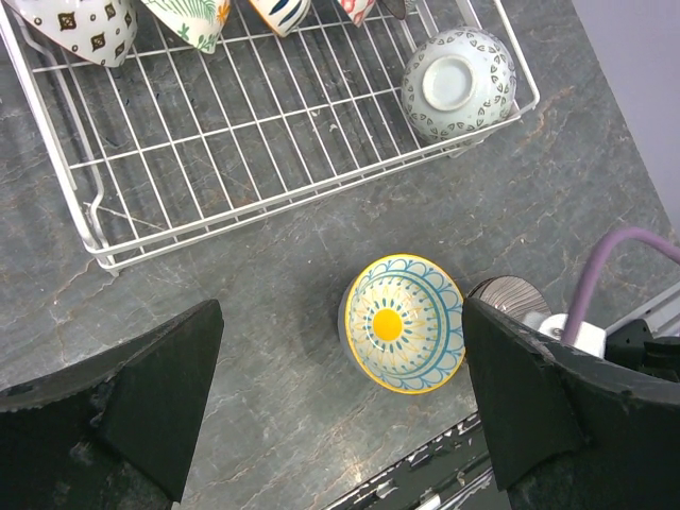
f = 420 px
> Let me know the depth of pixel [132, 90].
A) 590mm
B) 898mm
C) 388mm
C)
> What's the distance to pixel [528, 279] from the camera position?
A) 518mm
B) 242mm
A)
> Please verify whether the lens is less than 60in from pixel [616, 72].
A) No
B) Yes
B)
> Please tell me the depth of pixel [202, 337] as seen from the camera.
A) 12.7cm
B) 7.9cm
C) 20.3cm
A)
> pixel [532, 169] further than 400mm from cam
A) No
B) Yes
B)
